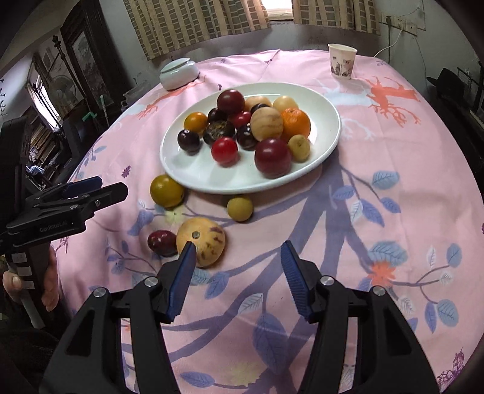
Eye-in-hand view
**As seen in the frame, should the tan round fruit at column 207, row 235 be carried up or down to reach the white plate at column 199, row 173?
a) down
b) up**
b) up

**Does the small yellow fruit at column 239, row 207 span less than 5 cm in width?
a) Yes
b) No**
a) Yes

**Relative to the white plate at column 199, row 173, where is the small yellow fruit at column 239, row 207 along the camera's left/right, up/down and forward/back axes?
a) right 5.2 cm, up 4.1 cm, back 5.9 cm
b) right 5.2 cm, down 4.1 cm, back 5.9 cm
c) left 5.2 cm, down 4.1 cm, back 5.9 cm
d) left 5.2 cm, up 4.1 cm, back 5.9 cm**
b) right 5.2 cm, down 4.1 cm, back 5.9 cm

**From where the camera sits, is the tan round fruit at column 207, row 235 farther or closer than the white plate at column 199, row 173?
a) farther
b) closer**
b) closer

